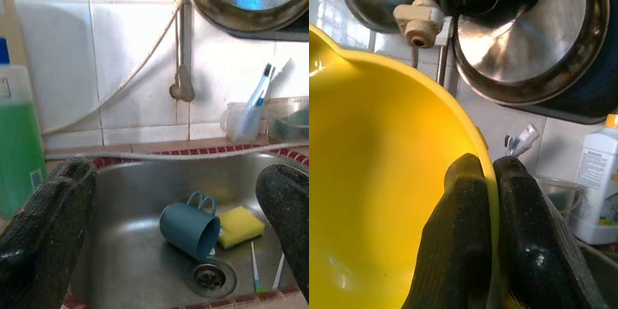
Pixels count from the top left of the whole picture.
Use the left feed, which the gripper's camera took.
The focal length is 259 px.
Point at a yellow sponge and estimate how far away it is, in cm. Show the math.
Location: (241, 225)
Opposite edges: (232, 209), (245, 241)
Size in pixels = √((245 - 232)² + (241 - 209)²) = 35 px
Actual size ≈ 6.9 cm
Distance = focal length · actual size / size in pixels = 259 · 6.9 / 35 = 51.1 cm
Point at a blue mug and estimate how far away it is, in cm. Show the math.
Location: (190, 226)
Opposite edges: (168, 205), (218, 237)
Size in pixels = √((218 - 168)² + (237 - 205)²) = 59 px
Actual size ≈ 10.9 cm
Distance = focal length · actual size / size in pixels = 259 · 10.9 / 59 = 47.8 cm
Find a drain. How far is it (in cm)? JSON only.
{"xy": [212, 275], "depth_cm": 42.7}
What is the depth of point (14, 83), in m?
0.261
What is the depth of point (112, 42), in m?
0.496
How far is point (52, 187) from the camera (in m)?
0.073
